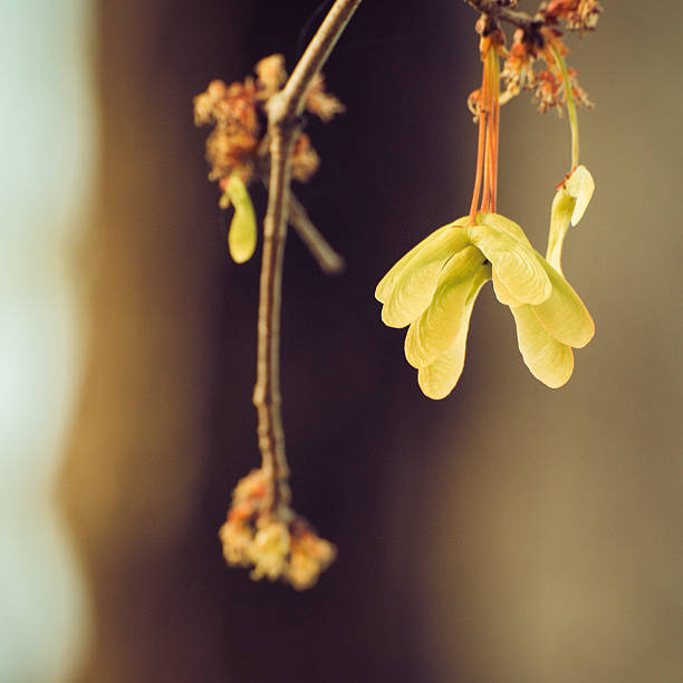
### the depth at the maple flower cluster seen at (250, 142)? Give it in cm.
11.4 centimetres

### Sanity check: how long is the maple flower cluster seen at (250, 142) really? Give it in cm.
2.5 centimetres

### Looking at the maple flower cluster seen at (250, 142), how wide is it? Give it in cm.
1.6 centimetres

